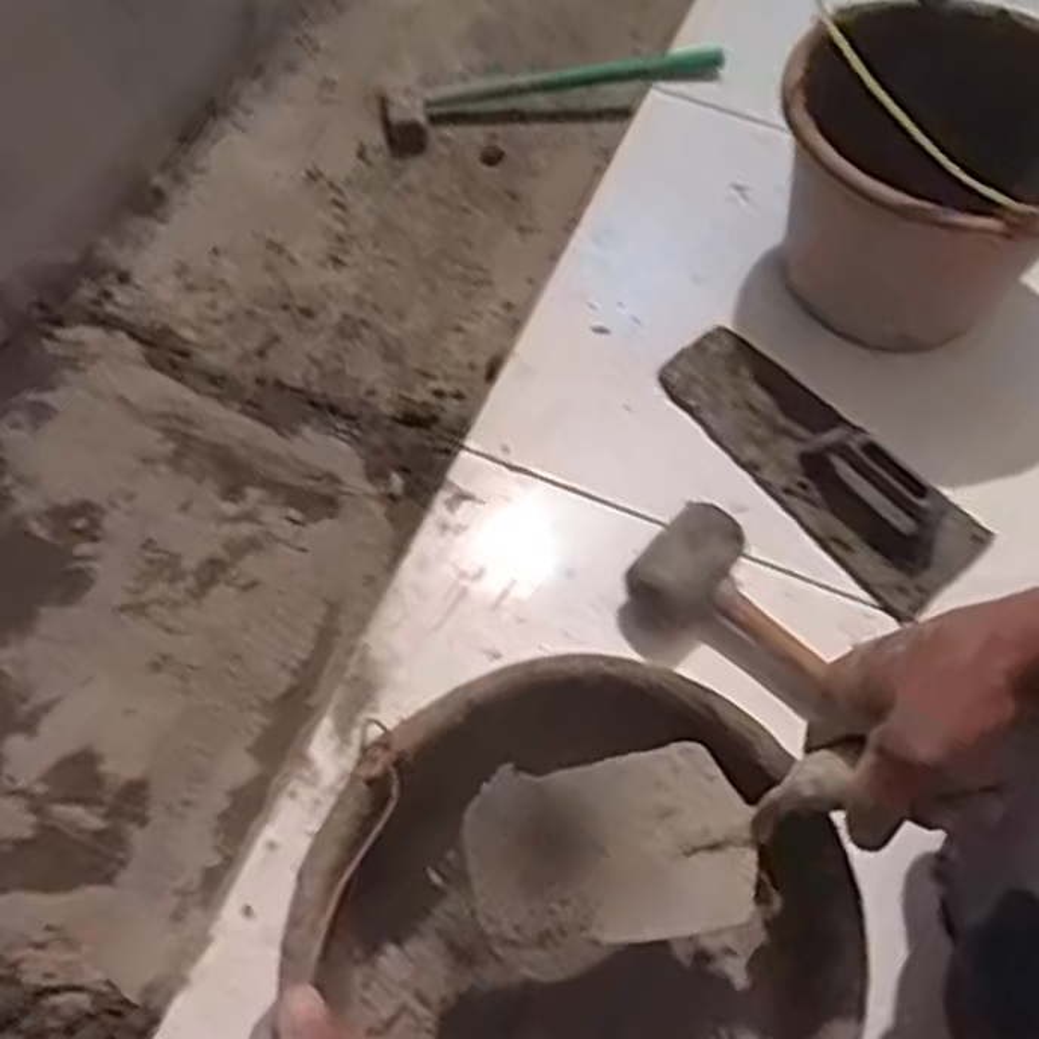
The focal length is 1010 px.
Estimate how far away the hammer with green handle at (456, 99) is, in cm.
107.9
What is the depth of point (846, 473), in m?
0.804
